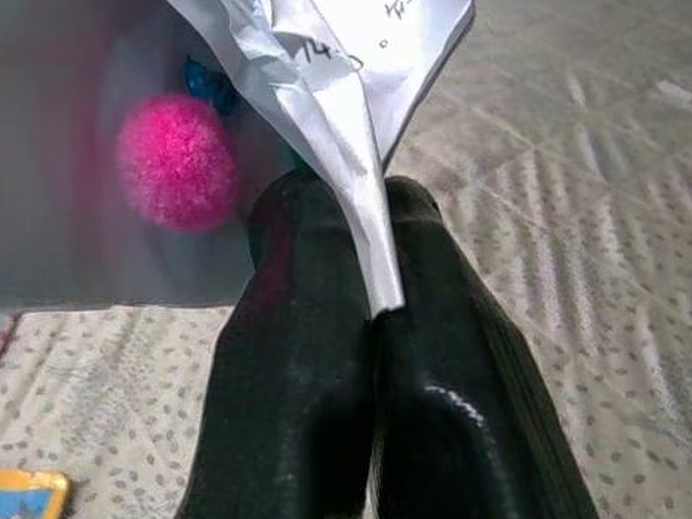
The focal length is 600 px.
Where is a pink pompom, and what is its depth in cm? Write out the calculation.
Location: (175, 160)
Endpoints: (159, 98), (192, 231)
Apparent size = sqrt((192 - 159)^2 + (231 - 98)^2) = 137 px
Real size: about 2.4 cm
Distance from the camera = focal length * real size / apparent size = 600 * 2.4 / 137 = 10.5 cm
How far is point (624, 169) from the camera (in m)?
0.607
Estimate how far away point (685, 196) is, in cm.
57.4
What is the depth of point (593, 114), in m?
0.681
